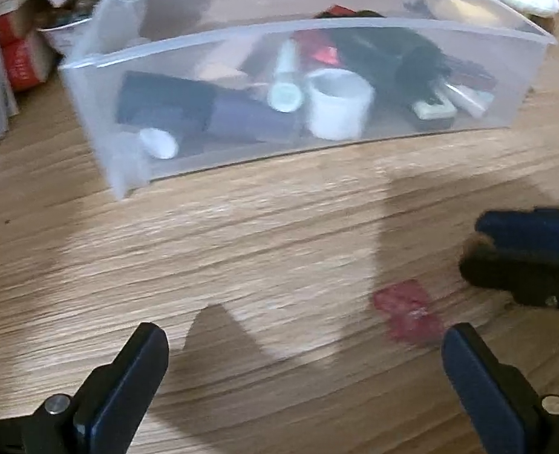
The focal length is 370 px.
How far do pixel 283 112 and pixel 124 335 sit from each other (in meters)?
0.122

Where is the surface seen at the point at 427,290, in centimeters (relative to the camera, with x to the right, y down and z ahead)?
(6.1, 2.6, 14.3)

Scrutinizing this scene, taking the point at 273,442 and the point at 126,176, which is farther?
the point at 126,176

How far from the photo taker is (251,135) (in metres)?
0.178

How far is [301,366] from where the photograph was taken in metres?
0.127

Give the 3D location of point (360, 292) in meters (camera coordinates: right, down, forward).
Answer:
(0.032, 0.026, 0.144)

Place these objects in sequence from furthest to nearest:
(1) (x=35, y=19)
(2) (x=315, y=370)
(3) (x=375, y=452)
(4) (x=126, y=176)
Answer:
1. (1) (x=35, y=19)
2. (4) (x=126, y=176)
3. (2) (x=315, y=370)
4. (3) (x=375, y=452)

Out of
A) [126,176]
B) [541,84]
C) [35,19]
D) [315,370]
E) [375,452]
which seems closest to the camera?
[375,452]

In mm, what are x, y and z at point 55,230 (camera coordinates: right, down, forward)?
(-117, 2, 168)

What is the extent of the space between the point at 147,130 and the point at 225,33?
0.185 ft

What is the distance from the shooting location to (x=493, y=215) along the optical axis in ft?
0.432

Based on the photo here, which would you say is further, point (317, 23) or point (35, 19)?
point (35, 19)

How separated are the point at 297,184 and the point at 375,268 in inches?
2.32

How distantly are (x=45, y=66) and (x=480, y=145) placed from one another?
0.345m

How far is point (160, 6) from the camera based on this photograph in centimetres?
23.9

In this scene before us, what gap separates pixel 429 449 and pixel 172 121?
16.7 centimetres

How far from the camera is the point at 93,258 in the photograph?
0.158 metres

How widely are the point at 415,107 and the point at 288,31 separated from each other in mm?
89

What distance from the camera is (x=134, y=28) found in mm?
241

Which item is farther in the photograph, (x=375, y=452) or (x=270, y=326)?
(x=270, y=326)

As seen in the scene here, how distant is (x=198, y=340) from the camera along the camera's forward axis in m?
0.134

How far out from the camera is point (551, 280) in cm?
9.8

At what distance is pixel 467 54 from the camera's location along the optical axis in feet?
0.523
